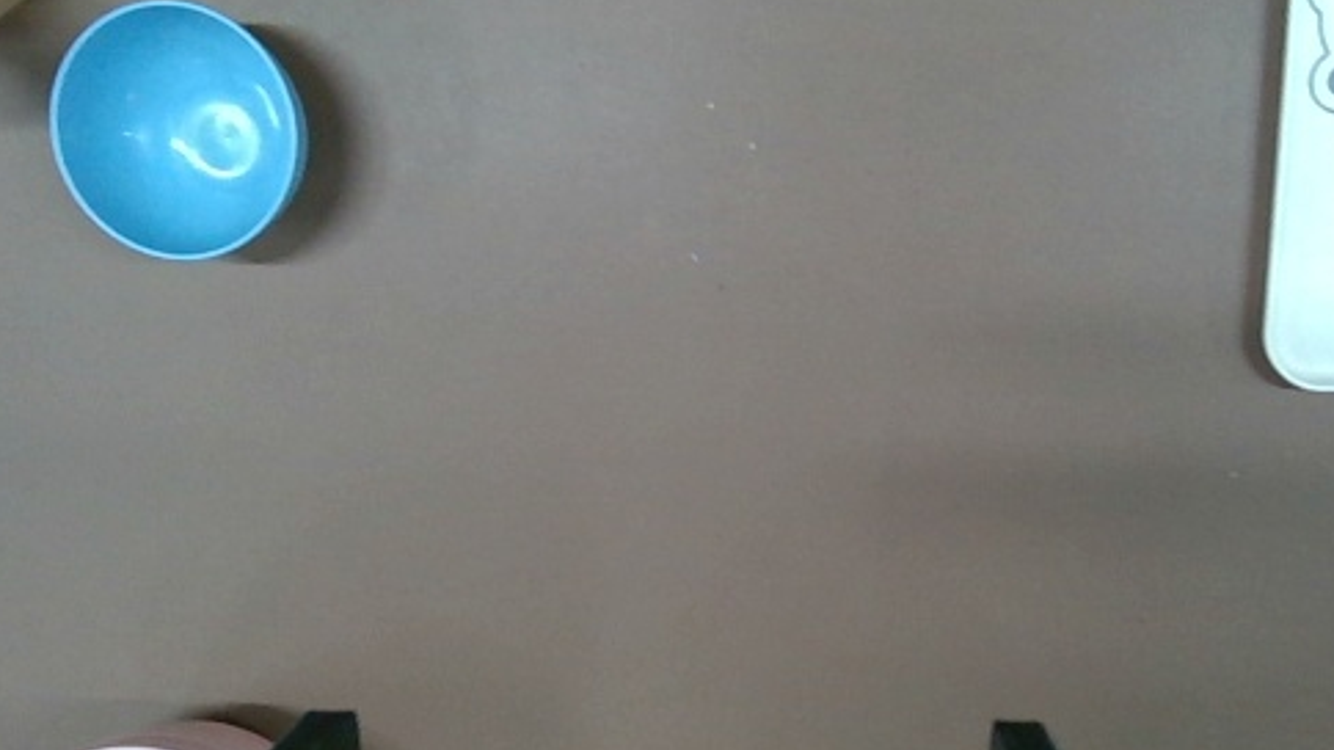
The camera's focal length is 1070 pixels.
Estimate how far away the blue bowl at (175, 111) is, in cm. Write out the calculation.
Physical size ≈ 13.3 cm
Edge pixels: (89, 216), (261, 44)
Size in pixels = √((261 − 89)² + (216 − 44)²) = 243 px
Depth = focal length × physical size / size in pixels = 1070 × 13.3 / 243 = 58.6 cm
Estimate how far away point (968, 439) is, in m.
0.630
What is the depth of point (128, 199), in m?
0.589
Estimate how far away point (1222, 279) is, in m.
0.610
